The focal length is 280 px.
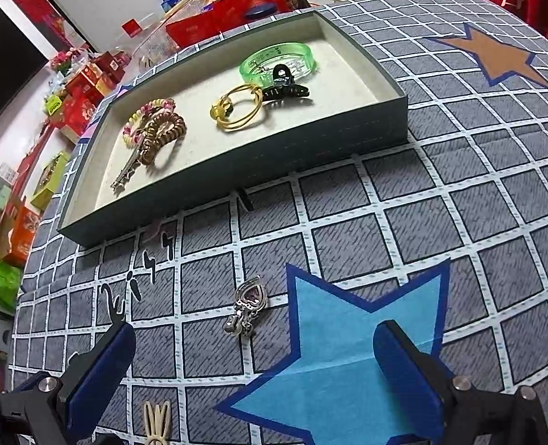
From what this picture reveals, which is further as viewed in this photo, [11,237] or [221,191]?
[11,237]

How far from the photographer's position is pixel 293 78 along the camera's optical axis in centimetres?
22.0

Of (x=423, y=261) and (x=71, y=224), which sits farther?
(x=71, y=224)

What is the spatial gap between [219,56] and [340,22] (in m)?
0.171

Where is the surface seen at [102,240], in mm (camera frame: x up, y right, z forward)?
(-13, -152, 218)

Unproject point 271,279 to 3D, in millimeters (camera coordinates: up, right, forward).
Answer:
(-31, -1, 153)

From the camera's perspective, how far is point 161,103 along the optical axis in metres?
0.278

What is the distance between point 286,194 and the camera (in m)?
0.178

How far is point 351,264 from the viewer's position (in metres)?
0.143

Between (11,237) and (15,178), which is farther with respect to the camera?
(15,178)

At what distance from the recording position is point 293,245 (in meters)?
0.159

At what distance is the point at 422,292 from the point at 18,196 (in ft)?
6.454

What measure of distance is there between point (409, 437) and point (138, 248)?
0.704ft

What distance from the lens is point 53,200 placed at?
306 millimetres

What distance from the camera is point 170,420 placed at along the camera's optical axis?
12.4 centimetres

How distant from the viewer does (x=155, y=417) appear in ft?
0.415

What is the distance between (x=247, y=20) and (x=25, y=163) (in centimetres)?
186.7

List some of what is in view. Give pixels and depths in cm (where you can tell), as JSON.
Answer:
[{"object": "yellow ring band", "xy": [238, 109]}, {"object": "orange star", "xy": [490, 54]}, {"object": "grey-green tray", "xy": [243, 169], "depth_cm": 17.8}, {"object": "brown coil band", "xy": [162, 132]}, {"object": "cream hair clip", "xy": [158, 440], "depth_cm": 11.7}, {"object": "green bangle", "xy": [278, 58]}]
